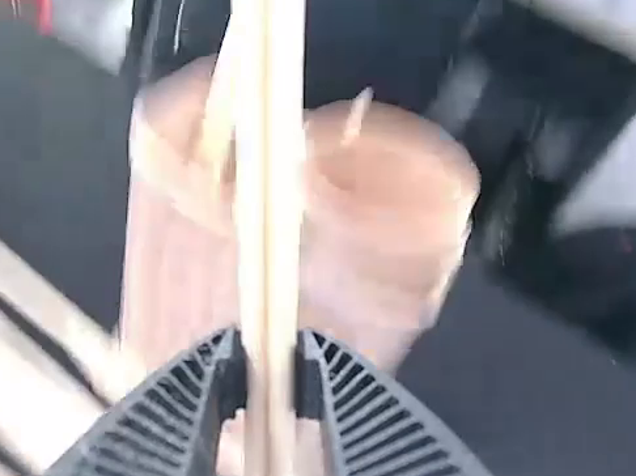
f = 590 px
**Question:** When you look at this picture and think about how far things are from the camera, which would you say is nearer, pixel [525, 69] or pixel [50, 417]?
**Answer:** pixel [50, 417]

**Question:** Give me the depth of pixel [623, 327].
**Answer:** 4.1 ft

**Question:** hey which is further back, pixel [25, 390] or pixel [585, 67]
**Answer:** pixel [585, 67]

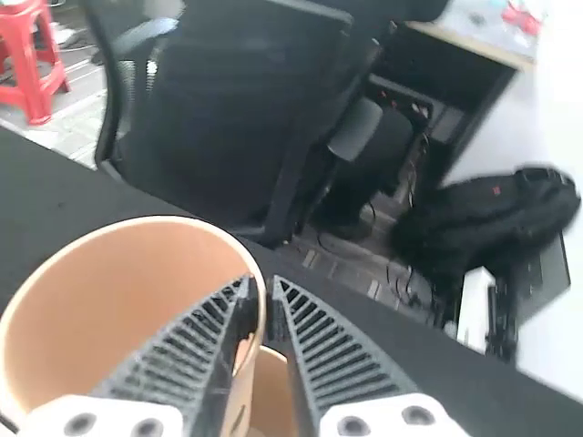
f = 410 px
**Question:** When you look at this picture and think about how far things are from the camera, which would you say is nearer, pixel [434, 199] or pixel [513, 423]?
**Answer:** pixel [513, 423]

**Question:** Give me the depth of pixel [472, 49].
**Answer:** 3.6 ft

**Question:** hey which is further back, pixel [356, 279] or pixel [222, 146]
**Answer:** pixel [356, 279]

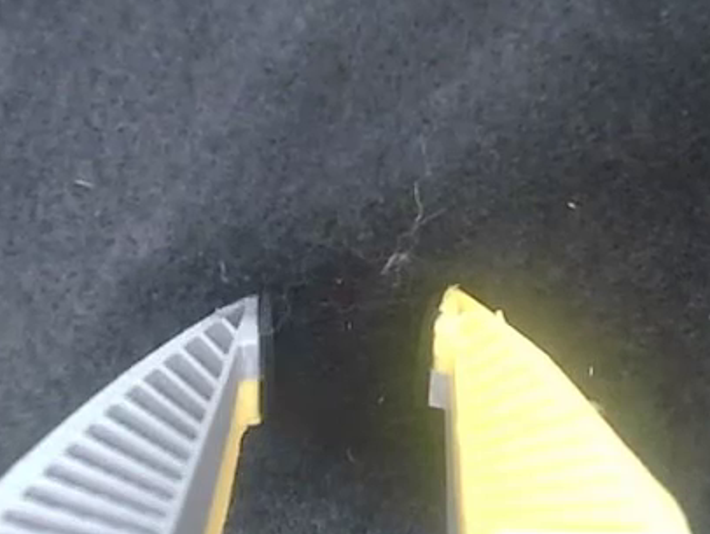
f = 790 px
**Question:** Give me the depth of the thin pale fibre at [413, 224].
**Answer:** 0.3 ft

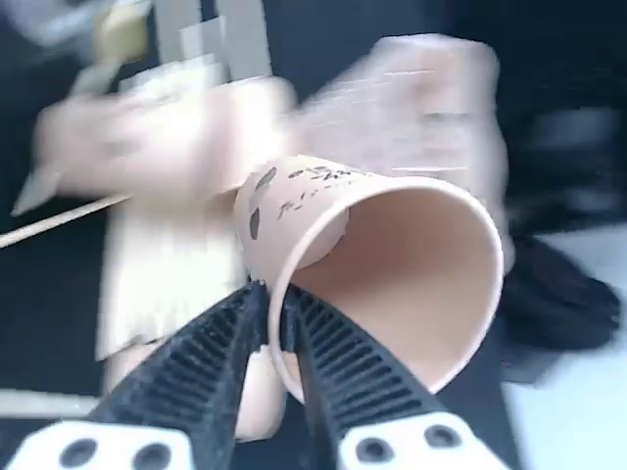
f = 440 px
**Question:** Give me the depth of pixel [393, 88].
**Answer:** 1.0 ft

